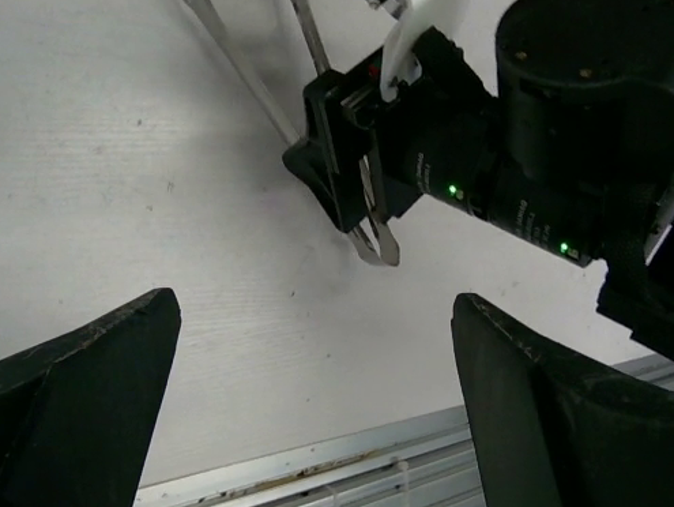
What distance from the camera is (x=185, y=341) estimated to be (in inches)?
14.48

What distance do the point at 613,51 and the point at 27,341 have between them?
33.6 centimetres

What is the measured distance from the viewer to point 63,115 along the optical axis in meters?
0.319

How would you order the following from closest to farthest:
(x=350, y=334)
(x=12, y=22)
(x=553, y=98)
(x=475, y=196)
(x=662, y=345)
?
1. (x=553, y=98)
2. (x=662, y=345)
3. (x=475, y=196)
4. (x=12, y=22)
5. (x=350, y=334)

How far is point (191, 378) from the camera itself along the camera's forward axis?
1.220ft

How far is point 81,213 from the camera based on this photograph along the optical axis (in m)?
0.329

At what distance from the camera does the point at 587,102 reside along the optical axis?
0.169 meters

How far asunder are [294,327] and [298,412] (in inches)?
2.63

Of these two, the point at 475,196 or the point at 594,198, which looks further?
the point at 475,196

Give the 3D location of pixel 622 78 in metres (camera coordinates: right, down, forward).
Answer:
(0.086, -0.053, 0.159)

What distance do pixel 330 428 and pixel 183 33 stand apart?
0.312m

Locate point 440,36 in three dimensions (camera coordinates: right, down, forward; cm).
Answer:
(4.6, -9.7, 23.7)

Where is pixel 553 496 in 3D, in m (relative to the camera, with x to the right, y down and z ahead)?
(0.034, 0.038, 0.085)

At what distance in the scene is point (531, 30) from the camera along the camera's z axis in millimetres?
177

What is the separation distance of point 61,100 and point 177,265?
0.407ft

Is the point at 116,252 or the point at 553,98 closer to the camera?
the point at 553,98

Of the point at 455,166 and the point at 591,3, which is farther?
the point at 455,166

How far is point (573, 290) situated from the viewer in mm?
554

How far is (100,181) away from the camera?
332mm

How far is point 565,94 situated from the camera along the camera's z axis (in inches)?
6.64

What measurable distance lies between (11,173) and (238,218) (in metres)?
0.142

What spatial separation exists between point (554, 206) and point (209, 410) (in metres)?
0.272

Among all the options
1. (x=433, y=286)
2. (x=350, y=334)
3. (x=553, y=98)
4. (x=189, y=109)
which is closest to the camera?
(x=553, y=98)
